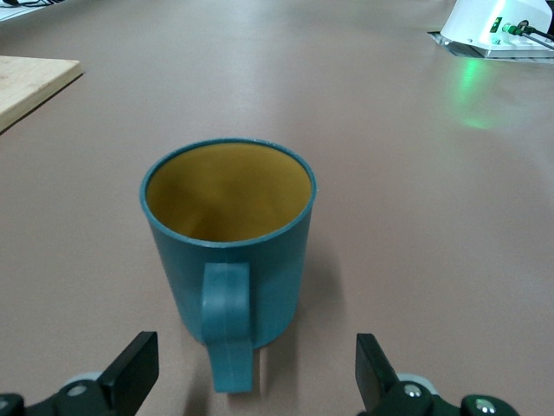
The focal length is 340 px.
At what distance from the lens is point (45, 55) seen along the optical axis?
54.9 centimetres

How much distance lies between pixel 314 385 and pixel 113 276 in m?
0.147

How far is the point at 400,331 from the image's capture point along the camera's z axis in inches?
8.01

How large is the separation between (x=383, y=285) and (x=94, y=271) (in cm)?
19.7

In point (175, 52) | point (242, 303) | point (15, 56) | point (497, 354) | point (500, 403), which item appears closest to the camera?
point (500, 403)

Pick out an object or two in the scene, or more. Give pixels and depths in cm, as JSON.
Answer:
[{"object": "cup", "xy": [229, 251], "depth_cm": 12.7}]

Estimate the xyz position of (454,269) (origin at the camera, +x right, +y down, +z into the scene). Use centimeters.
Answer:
(12.7, 4.2, 24.2)

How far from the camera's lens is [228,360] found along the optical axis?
5.34 inches

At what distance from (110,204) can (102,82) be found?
287 millimetres

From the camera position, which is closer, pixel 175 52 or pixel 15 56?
pixel 15 56

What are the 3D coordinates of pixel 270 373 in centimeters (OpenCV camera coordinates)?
(-0.5, 8.8, 18.0)

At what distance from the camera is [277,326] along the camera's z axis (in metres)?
0.183

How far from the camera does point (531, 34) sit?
2.160ft

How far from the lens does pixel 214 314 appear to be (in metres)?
0.120

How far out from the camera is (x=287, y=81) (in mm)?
509

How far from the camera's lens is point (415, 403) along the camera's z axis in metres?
0.098

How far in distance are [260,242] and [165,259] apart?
0.047m
